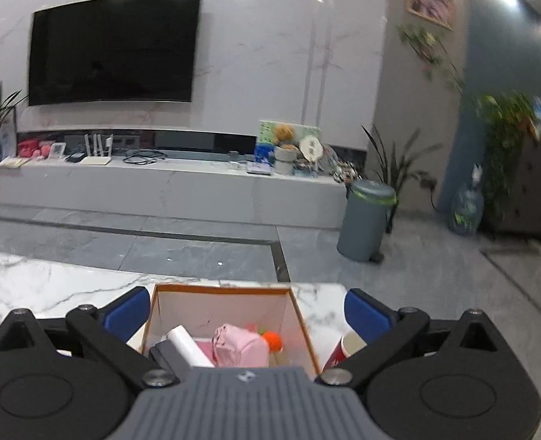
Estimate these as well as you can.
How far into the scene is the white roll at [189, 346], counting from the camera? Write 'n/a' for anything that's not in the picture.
Looks like 0.37 meters.
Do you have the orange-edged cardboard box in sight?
yes
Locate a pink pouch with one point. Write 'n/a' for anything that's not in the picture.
[239, 344]
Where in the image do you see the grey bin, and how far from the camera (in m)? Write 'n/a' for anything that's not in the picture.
[365, 224], 1.49 meters
